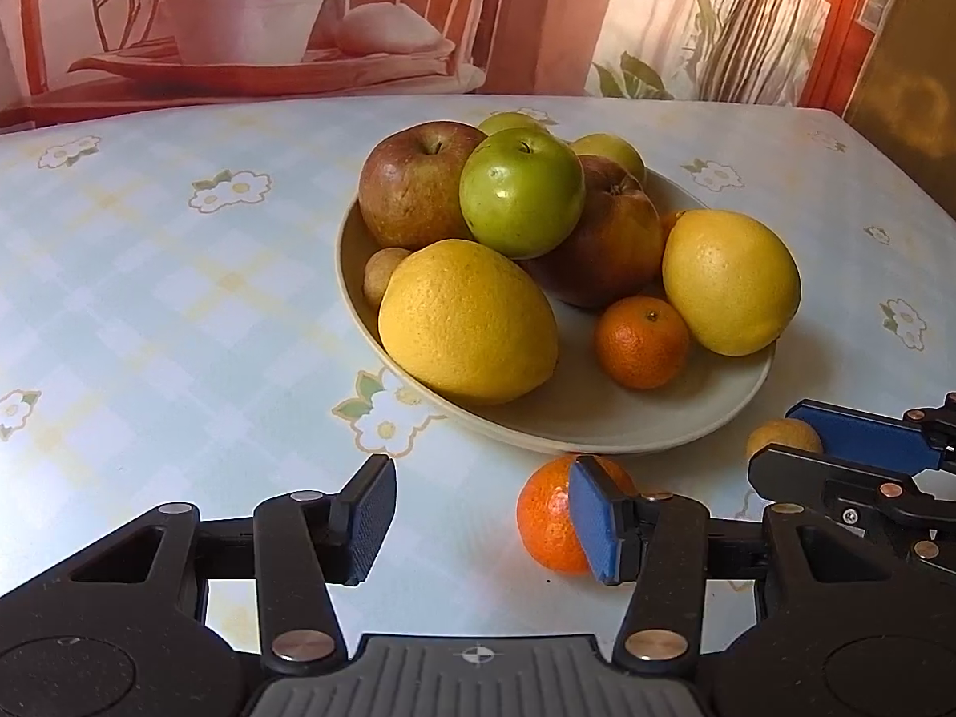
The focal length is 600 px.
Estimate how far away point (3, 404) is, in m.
0.188
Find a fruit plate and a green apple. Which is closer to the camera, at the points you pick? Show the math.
Fruit plate: at (578, 408), depth ≈ 22.6 cm
Green apple: at (520, 181), depth ≈ 19.5 cm
Comparison: 19.5 < 22.6
Closer: green apple
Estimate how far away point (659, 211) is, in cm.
30.5
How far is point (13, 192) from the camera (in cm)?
27.6
